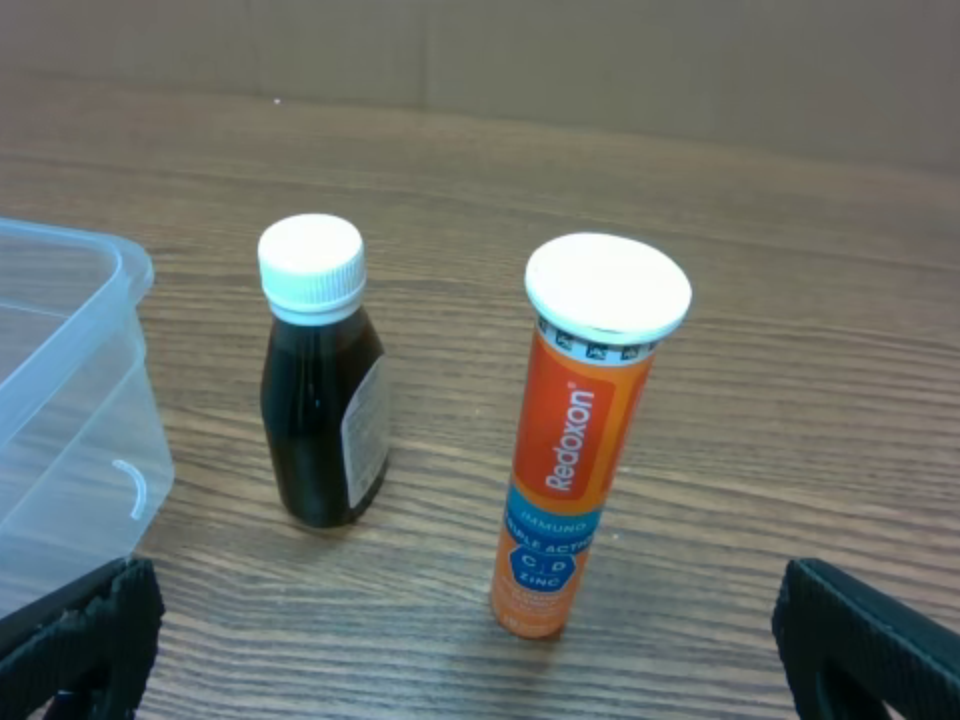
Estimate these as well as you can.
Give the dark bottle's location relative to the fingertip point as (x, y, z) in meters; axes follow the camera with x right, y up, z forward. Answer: [-0.041, 0.025, 0.105]
